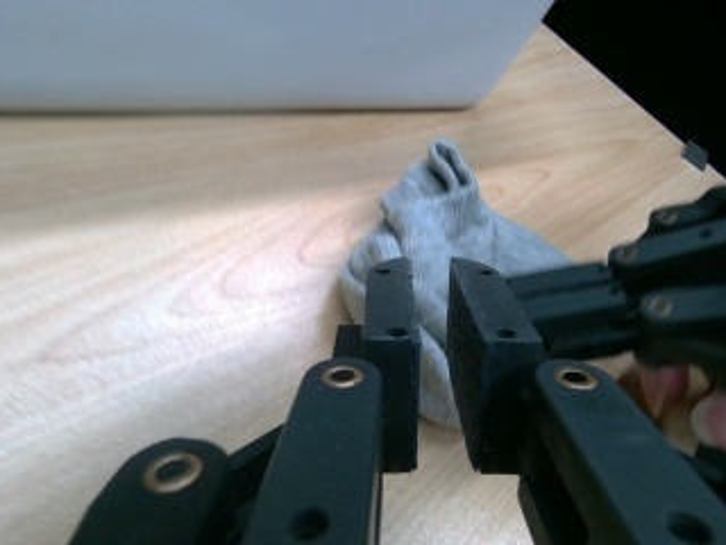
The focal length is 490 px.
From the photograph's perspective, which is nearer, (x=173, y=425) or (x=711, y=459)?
(x=711, y=459)

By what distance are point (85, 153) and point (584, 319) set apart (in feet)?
0.506

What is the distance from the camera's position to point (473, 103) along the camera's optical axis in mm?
276

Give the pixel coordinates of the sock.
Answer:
[434,228]

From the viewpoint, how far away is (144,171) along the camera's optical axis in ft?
0.533

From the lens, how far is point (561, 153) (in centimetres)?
30.0

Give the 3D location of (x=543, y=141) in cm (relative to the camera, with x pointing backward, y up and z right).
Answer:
(-29.9, 8.1, 11.1)

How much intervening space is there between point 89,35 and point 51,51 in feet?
0.037

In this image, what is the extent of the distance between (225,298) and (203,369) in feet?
0.077

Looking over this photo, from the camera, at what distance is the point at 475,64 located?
246mm

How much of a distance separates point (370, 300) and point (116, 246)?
0.296 ft

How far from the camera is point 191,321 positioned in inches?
5.38

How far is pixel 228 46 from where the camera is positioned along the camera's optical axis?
0.168m

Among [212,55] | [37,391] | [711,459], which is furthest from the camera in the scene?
[212,55]

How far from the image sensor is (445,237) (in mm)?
170

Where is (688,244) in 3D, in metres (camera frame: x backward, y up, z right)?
(-0.134, 0.008, 0.091)

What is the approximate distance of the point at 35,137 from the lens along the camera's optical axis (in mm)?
154

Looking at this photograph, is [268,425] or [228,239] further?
[228,239]
